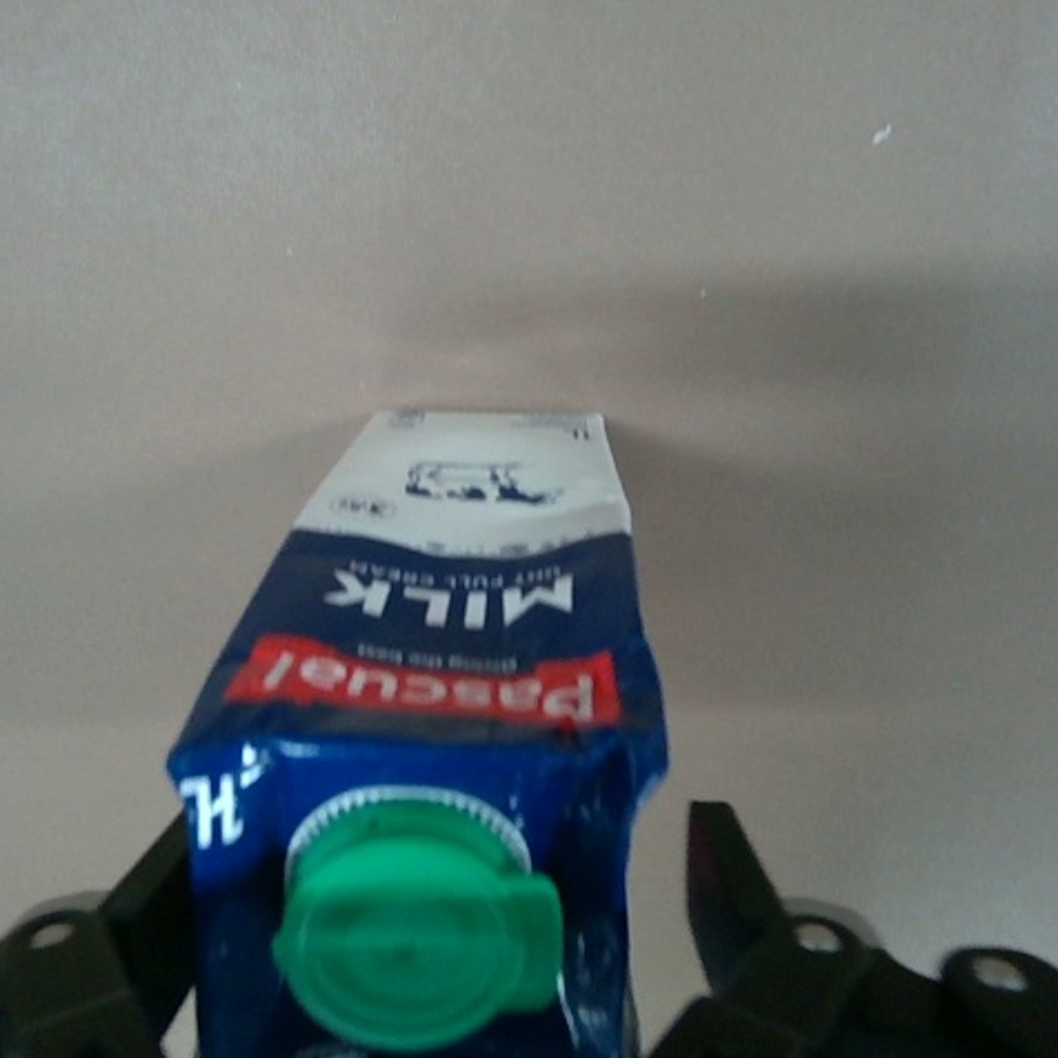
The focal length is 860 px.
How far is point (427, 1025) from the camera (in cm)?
10.7
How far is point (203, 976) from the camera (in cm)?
11.3
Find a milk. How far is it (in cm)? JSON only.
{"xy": [443, 661], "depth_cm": 13.3}
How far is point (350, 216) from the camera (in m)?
0.262
